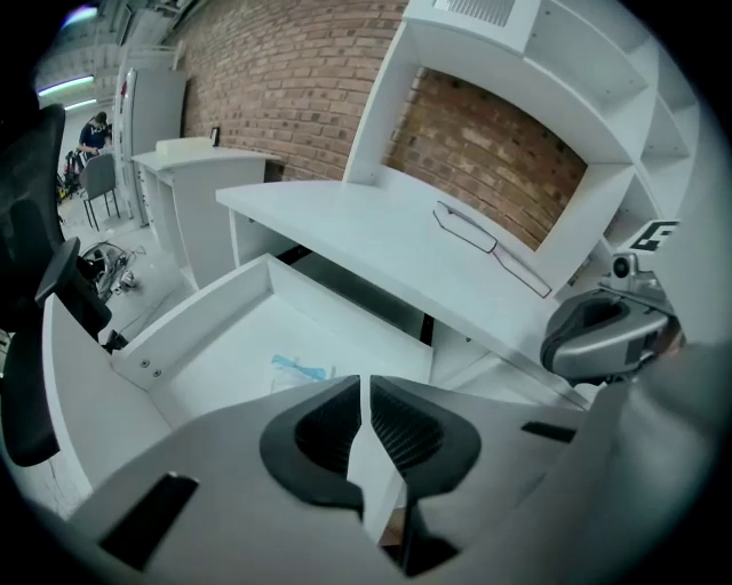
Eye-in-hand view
Q1. Not the pixel distance, the real one: how far is pixel (x=428, y=288) from the open drawer at (x=206, y=303)? (in millimetres) Digits only.
A1. 305

Q2. How far is the open drawer at (x=206, y=303) from me, looking through this camera? (in millimetres) Digits only.
A2. 207

Q3. Depth reading at pixel (x=428, y=224)? (in millimetres) Digits only.
A3. 376

Q4. Give me the depth of pixel (x=269, y=194). (in millimetres) Digits only.
A4. 206

Q5. Depth estimate for pixel (x=232, y=272), please. (in millimetres) Digits only.
A5. 244

Q6. Estimate depth: pixel (x=428, y=288). (in millimetres) Digits only.
A6. 160

Q7. Any idea how far pixel (x=311, y=202) is from pixel (x=269, y=194)? (in millimetres) Digits only.
A7. 62

Q8. how far is it pixel (x=430, y=217) to pixel (x=232, y=272)
(in millimetres) Digits only.
A8. 498

